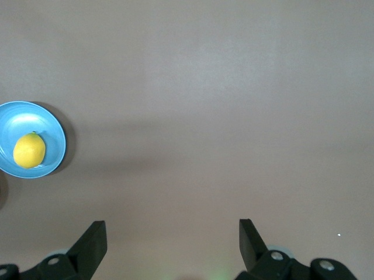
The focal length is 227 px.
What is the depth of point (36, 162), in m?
0.552
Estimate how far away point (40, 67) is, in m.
0.557
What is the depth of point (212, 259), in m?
0.694
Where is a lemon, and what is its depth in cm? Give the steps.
Pixel: (29, 150)
Edges: (17, 164), (41, 139)
Size in the image = sqrt((41 - 17)**2 + (164 - 139)**2) = 35 px
Real size ~ 7.9 cm
Depth = focal length * real size / size in the image = 227 * 7.9 / 35 = 51.2 cm
